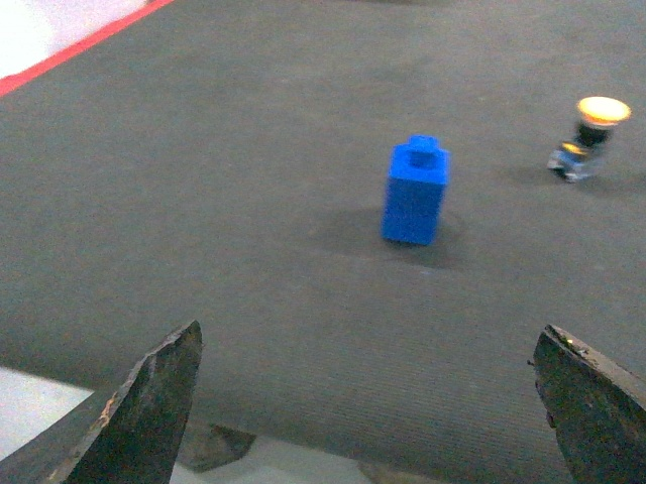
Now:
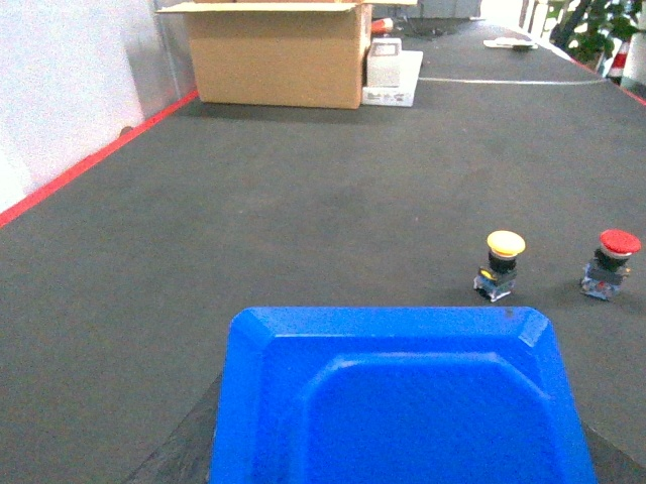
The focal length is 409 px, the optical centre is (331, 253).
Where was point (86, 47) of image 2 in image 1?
out of view
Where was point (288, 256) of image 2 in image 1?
[339, 125]
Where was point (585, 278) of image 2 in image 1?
out of view
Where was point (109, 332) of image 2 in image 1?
[148, 184]
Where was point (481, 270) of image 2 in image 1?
[565, 144]
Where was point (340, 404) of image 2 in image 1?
moved
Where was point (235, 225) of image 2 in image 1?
[279, 93]
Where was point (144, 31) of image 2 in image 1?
out of view
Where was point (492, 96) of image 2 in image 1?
out of view
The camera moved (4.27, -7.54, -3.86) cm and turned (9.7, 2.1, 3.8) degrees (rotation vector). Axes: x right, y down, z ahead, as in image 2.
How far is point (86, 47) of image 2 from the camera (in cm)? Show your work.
Same point in image 1: out of view, so can't triangulate
Depth by eye ≈ 85.6 cm
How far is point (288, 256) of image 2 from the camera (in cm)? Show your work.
Same point in image 1: (339, 125)
Lens distortion: small
Corrected for the turn = (339, 125) rotated by (-9.7, -2.1, -3.8) degrees = (318, 198)
Disparity in y = 198 - 256 = -58 px
Pixels from centre = 198 - 253 = -55 px
Depth = (focal length * move down - pixels from centre * move ahead) / disparity = (409 * (-7.54) - (-55) * (-3.86)) / (-58) = (-3083.86 - 212.3) / (-58) = -3296.16 / (-58) = 56.8 cm
